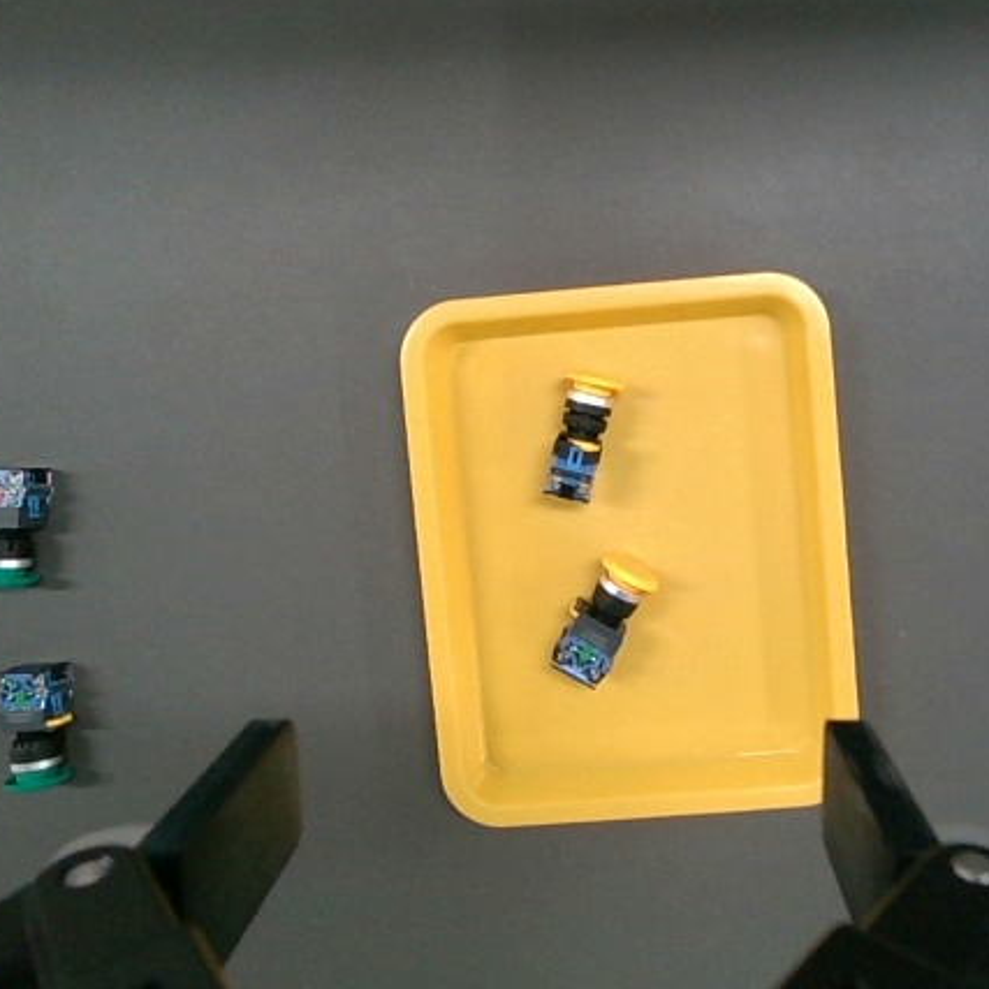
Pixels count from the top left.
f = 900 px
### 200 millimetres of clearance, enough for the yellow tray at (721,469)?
no

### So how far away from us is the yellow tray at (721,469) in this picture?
I'd estimate 57.9 centimetres.

